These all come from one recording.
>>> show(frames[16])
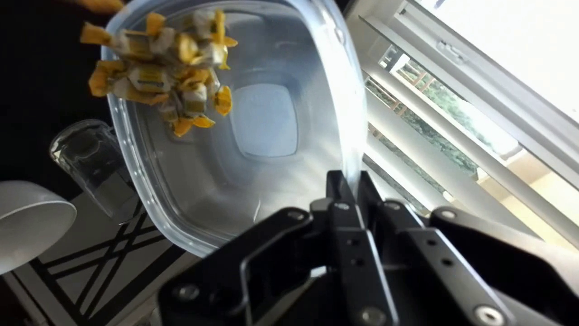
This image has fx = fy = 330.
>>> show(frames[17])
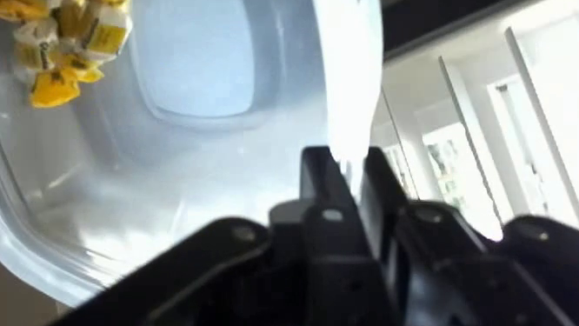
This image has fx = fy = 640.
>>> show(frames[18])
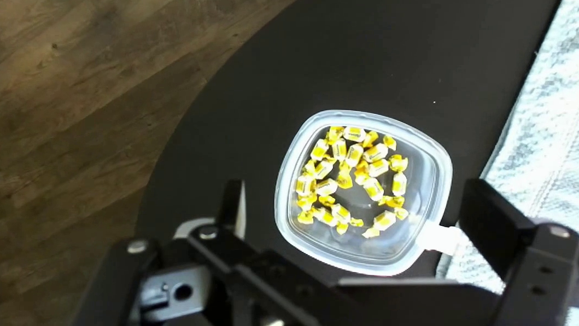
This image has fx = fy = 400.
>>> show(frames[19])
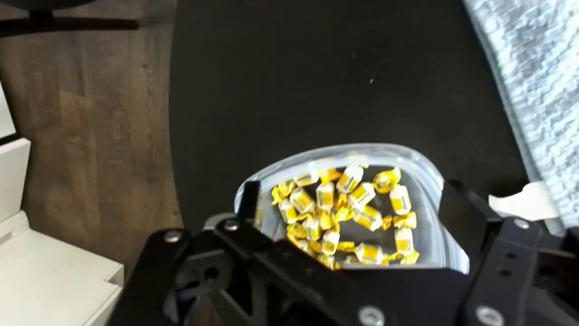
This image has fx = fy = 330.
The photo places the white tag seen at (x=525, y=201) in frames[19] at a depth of 10.2 in.
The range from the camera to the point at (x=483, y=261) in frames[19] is 3.5 in.
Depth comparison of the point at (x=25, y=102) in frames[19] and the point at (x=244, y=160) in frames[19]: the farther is the point at (x=25, y=102) in frames[19].
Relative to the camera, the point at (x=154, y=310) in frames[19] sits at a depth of 3.1 in.
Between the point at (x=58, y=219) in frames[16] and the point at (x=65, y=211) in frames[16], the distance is 0.8 in.
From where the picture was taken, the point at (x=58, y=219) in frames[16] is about 22.0 in away.
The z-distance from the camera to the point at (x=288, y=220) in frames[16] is 4.6 in.
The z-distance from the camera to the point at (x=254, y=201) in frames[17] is 8.6 in.
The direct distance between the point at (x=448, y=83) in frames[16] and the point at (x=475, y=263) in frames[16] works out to 28.2 in.
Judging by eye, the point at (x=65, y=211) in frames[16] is 21.8 in from the camera.
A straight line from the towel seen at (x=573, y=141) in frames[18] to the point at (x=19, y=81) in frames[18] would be 63.0 in long.
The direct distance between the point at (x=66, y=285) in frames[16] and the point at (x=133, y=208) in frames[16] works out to 31.3 in.
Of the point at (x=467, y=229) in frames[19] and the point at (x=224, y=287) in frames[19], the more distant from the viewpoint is the point at (x=467, y=229) in frames[19].
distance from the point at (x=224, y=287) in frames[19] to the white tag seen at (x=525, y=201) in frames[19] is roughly 9.9 in
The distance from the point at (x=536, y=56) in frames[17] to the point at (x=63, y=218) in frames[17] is 31.1 in.
